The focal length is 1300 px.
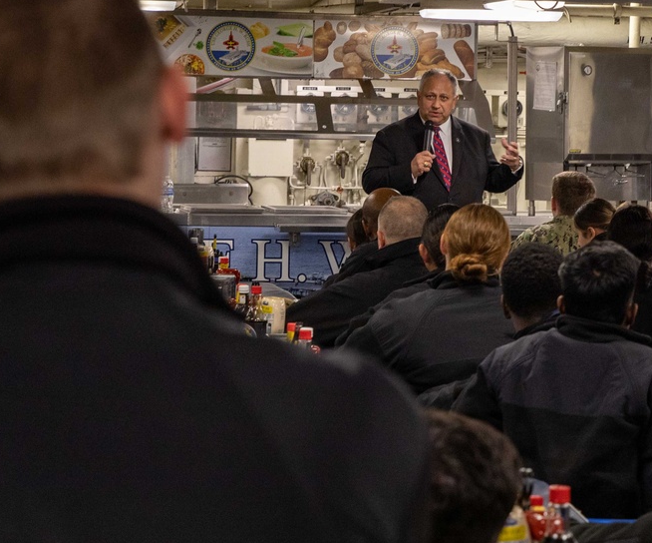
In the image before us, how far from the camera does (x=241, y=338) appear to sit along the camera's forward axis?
0.99 metres

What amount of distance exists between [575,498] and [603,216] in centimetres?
307

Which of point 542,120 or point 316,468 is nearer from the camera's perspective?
point 316,468

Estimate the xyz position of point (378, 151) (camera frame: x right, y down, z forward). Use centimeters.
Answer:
(29, -66, 719)

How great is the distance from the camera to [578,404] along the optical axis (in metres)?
3.36

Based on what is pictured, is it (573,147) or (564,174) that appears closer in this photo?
(564,174)

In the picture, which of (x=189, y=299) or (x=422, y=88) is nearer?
(x=189, y=299)

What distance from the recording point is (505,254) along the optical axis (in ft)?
14.8

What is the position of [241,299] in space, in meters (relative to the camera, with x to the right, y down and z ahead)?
(-0.38, 0.13, 5.85)

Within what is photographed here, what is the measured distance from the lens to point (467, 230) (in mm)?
4446

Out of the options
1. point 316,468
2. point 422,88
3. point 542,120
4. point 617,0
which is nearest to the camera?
point 316,468

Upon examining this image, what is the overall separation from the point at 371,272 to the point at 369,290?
0.30 ft

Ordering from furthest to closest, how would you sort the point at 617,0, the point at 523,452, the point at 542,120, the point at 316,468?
1. the point at 542,120
2. the point at 617,0
3. the point at 523,452
4. the point at 316,468

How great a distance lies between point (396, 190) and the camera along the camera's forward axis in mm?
6925

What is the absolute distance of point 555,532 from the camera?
7.76 ft

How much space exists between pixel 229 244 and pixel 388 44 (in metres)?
2.33

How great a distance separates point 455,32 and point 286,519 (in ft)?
31.4

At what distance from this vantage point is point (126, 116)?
3.30 feet

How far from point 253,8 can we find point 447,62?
4373 millimetres

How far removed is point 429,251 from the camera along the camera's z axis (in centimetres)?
501

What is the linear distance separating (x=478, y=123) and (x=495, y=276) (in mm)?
5970

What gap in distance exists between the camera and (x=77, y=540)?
0.91m

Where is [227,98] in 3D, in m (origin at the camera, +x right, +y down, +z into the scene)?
(-0.72, -1.27, 9.50)
